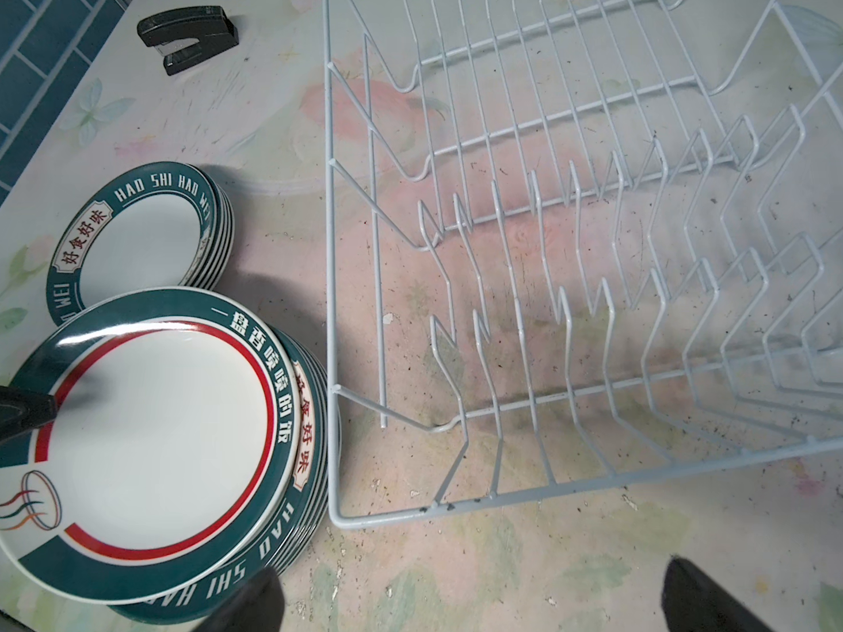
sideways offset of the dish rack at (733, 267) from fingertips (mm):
200 right
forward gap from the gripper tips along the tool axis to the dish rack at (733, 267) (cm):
22.3
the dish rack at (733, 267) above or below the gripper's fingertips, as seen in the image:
above
